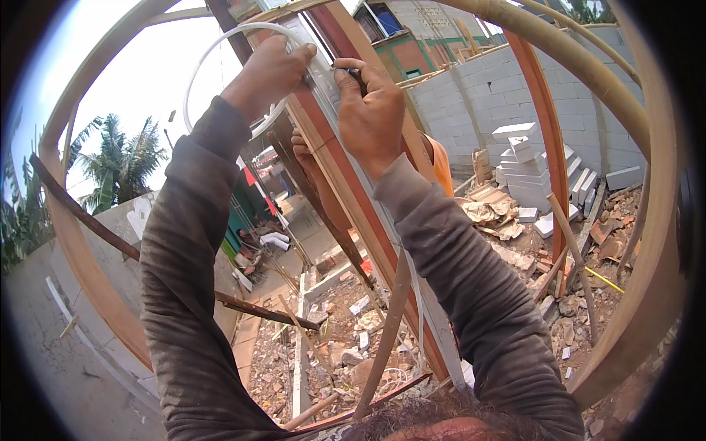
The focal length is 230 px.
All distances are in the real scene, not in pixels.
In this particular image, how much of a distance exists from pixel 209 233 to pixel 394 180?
0.676 feet

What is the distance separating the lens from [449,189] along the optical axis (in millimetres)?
780

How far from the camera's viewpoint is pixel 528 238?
194.8 centimetres

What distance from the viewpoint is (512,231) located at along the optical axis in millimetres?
2154

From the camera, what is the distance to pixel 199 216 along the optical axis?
7.52 inches

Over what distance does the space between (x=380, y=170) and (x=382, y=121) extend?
0.053m

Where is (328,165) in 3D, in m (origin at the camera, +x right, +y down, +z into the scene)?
(-0.037, -0.104, 0.406)

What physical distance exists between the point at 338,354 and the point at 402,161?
2040mm

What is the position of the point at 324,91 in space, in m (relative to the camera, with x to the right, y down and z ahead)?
(-0.032, -0.178, 0.272)

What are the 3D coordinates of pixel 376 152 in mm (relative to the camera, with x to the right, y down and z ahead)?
(30, -72, 229)

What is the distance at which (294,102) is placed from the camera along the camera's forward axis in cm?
36.0

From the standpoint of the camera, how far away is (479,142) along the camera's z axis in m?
3.615

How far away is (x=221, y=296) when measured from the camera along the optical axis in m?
1.011

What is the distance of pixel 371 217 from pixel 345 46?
0.371 meters

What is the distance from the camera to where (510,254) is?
1.969m

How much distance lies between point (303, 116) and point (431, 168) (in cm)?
28.8

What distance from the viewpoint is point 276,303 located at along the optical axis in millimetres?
4052

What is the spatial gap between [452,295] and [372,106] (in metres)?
0.241
